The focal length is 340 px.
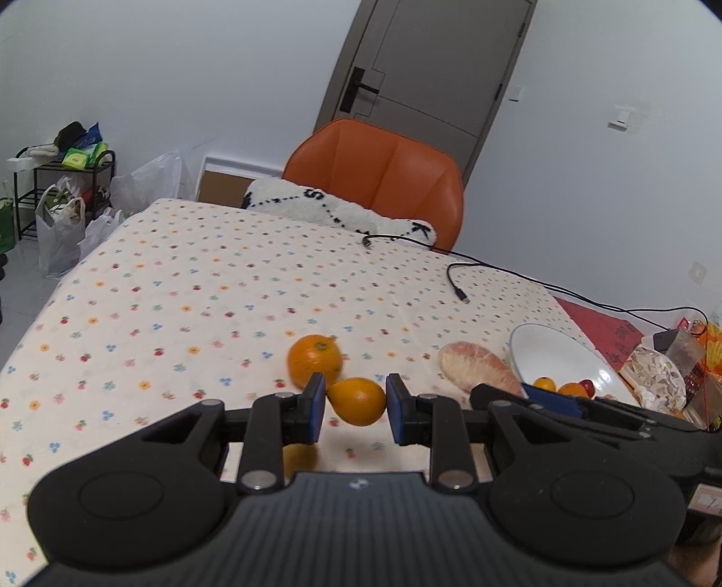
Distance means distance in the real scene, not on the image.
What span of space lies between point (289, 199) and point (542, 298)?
0.59 meters

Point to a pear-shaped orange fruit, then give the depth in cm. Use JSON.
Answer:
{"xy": [356, 400], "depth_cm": 13.6}

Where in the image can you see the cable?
(461, 295)

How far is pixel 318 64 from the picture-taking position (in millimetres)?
1285

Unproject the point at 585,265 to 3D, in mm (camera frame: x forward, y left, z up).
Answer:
(989, -803, 128)

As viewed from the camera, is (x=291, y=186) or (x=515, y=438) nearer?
(x=515, y=438)

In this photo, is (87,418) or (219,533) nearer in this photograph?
(219,533)

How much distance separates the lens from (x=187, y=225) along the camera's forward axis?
1.200ft

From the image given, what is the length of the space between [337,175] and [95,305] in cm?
74.2

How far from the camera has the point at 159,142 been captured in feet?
4.33

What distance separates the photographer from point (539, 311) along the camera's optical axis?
1.674 ft

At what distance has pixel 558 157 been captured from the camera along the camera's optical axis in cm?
112.8

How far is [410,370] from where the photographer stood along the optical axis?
28.1cm

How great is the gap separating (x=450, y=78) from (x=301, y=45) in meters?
0.77

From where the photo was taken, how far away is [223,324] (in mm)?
252

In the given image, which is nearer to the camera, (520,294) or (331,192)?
(520,294)

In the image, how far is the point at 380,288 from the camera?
1.272 ft

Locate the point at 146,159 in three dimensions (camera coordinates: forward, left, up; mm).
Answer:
(1345, 1075, 723)

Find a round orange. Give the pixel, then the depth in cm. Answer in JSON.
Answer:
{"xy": [314, 360], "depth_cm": 21.2}

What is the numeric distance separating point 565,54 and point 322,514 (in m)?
1.82
